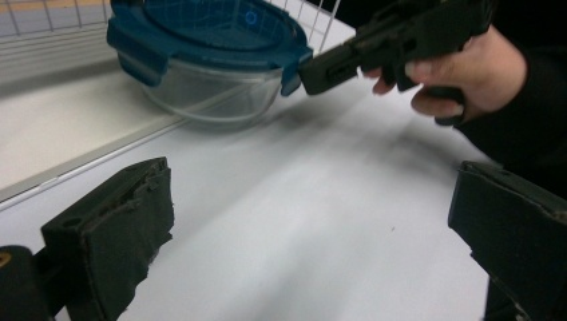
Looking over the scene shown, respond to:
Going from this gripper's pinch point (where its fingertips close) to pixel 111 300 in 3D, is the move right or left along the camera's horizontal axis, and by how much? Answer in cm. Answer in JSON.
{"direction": "left", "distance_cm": 4.3}

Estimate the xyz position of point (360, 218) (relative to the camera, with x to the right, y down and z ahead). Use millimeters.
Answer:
(62, 47, 233)

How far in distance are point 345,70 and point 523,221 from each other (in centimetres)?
16.8

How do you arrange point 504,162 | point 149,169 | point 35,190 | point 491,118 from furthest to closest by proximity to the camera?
point 504,162 > point 491,118 > point 35,190 > point 149,169

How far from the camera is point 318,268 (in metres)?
0.193

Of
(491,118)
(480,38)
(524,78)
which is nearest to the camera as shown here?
(480,38)

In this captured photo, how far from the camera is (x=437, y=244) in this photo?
0.773 ft

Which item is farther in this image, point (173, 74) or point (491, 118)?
point (491, 118)

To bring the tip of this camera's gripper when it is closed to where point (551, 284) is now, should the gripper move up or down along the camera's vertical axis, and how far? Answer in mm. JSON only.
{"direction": "down", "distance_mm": 20}

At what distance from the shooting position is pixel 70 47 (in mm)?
262

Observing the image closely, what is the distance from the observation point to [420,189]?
10.94 inches

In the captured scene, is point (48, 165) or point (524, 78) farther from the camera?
point (524, 78)

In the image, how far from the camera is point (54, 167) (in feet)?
0.588

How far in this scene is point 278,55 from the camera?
213mm

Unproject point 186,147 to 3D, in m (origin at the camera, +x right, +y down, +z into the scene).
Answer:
(-0.079, -0.011, 0.236)

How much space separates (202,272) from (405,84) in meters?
0.202

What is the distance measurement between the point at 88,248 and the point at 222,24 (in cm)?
23.8

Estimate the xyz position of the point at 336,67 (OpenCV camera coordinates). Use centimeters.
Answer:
(3.9, -6.8, 21.3)

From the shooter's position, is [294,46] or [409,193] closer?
[294,46]

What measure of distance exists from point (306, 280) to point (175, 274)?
0.080 m

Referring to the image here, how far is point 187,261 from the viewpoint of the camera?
0.570ft

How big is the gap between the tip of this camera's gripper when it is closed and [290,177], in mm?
131

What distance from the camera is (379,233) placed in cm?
22.7

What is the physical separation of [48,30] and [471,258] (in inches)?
16.79

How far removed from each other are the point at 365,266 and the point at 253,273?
8.0 cm

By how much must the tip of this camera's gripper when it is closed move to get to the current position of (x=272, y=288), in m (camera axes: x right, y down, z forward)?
(-0.017, 0.070, 0.063)

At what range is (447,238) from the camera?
9.53 inches
